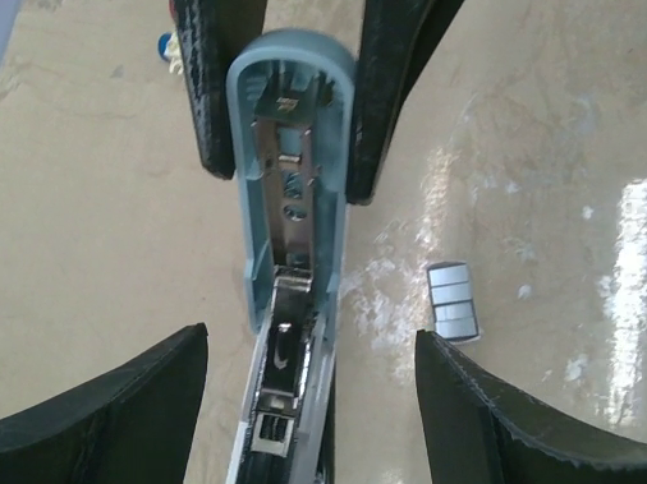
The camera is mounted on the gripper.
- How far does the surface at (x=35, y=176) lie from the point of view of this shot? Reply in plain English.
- The camera sees the surface at (x=35, y=176) at a depth of 526 millimetres.
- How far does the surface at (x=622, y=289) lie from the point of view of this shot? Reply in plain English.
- The camera sees the surface at (x=622, y=289) at a depth of 320 millimetres.
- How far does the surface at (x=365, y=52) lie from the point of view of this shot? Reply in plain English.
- The camera sees the surface at (x=365, y=52) at a depth of 97 millimetres.
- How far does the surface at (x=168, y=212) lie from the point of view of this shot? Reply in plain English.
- The camera sees the surface at (x=168, y=212) at a depth of 457 millimetres.
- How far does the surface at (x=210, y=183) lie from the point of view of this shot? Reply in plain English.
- The camera sees the surface at (x=210, y=183) at a depth of 449 millimetres.
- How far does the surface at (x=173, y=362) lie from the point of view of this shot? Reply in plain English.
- The camera sees the surface at (x=173, y=362) at a depth of 116 millimetres.
